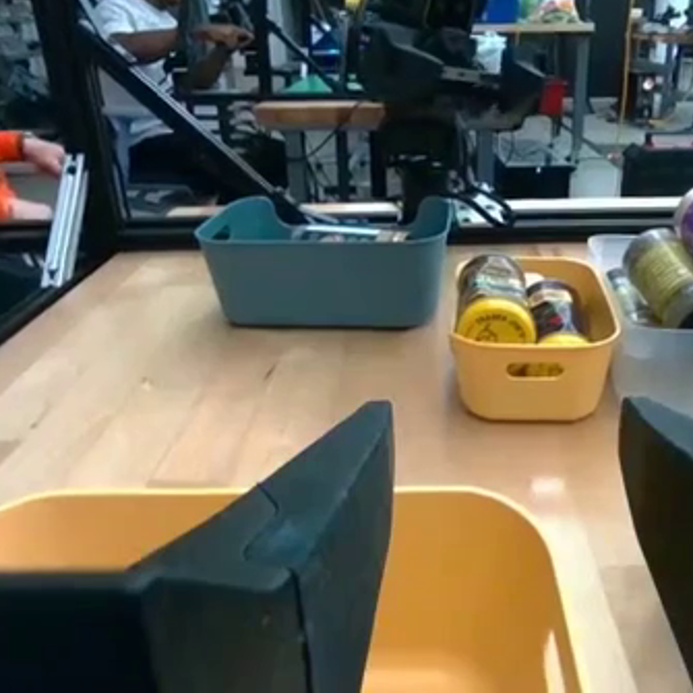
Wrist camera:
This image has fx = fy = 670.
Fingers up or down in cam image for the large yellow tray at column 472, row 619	Down.
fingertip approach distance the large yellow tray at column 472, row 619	10.8 centimeters.
